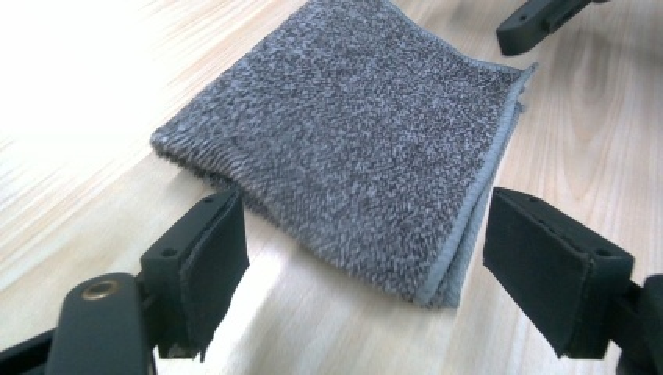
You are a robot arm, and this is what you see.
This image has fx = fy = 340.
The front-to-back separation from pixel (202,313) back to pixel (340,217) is 61 mm.
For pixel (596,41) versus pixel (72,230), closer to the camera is pixel (72,230).
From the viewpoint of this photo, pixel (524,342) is 133 mm away.
